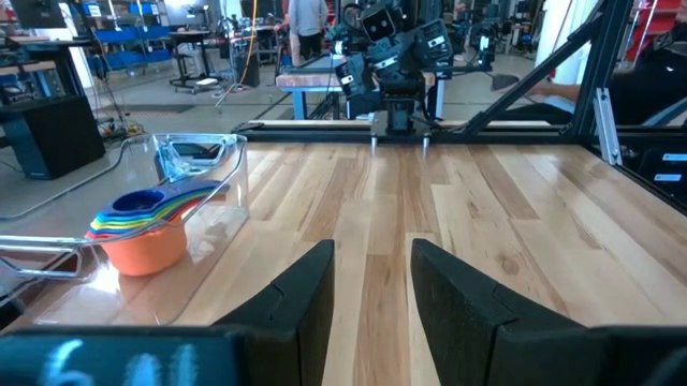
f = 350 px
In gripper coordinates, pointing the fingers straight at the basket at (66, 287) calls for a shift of 30.3 cm to the left and 15.7 cm down.
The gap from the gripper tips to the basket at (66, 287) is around 39.9 cm.
